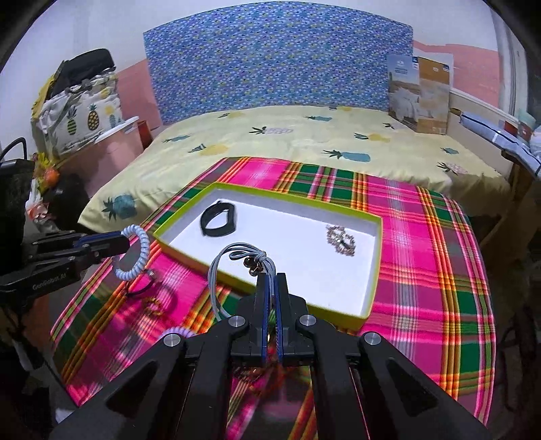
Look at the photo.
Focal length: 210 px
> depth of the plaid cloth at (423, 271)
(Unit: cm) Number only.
21
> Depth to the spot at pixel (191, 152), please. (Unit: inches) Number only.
31
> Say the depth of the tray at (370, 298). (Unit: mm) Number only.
174
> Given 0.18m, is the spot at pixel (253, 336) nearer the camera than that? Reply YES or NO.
YES.
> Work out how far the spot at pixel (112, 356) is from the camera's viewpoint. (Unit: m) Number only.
0.15
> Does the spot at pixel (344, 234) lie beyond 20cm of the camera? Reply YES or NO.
YES.
